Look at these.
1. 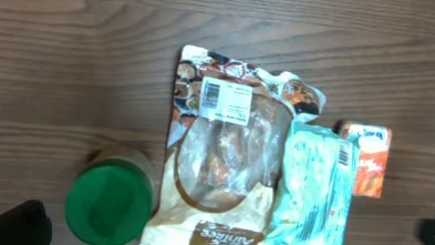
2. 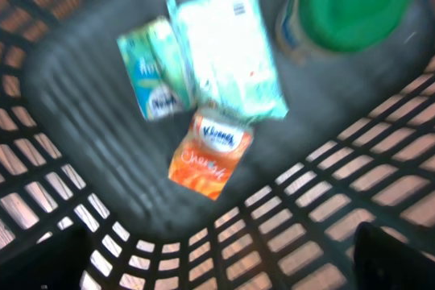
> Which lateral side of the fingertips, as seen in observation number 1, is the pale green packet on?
Right
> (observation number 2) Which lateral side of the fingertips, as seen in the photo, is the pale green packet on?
Left
